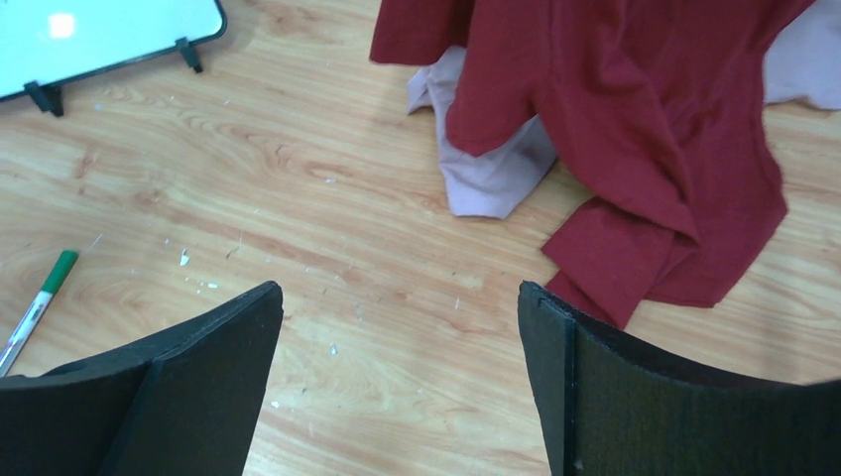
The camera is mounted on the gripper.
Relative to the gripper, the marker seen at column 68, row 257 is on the left.
